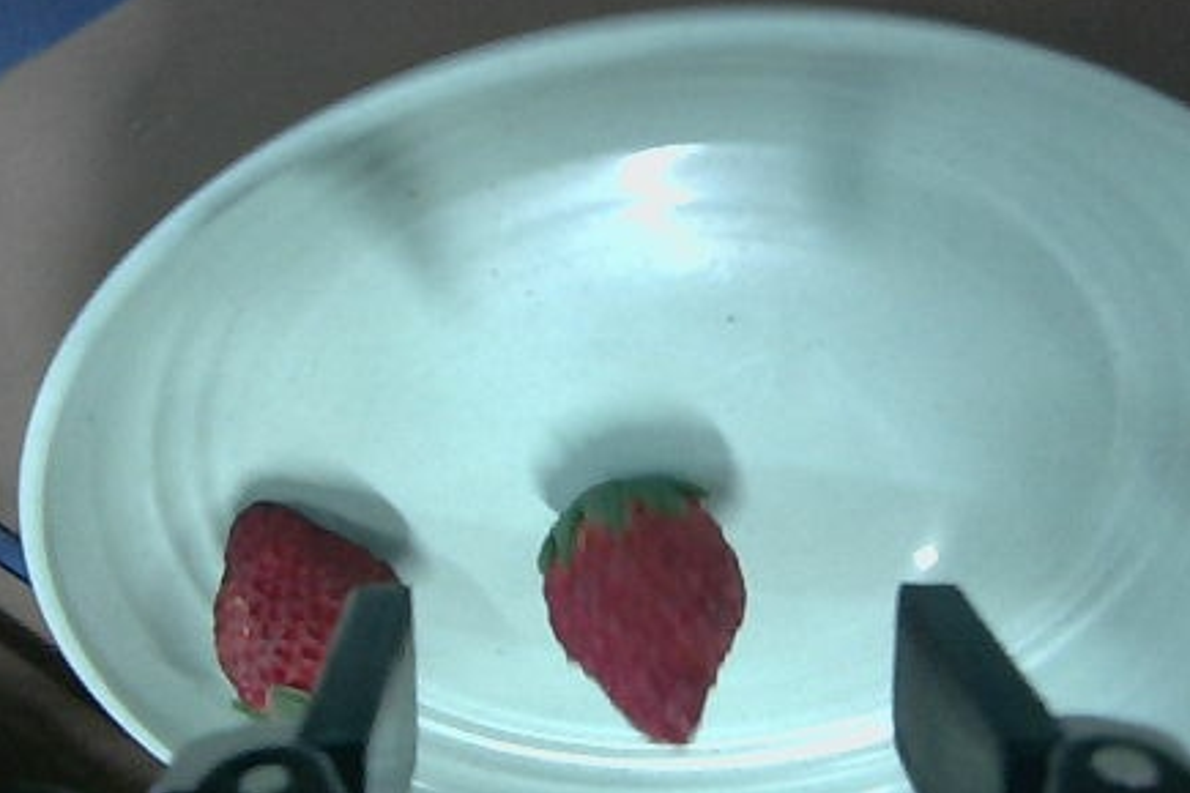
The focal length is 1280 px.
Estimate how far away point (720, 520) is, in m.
0.208
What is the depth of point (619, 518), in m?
0.199
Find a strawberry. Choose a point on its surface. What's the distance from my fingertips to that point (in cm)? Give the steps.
Where the fingertips would meet: pixel (656, 640), depth ~ 15.9 cm
Strawberry: pixel (644, 586), depth ~ 19.6 cm
Ahead = object depth - fingertip depth = 19.6 - 15.9 = 3.7 cm
Right of the fingertips ~ 0.1 cm
Down from the fingertips ~ 0.1 cm
Distance = sqrt(ahead**2 + right**2 + down**2) = sqrt(3.7**2 + 0.1**2 + 0.1**2) = 3.7 cm
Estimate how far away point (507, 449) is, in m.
0.197
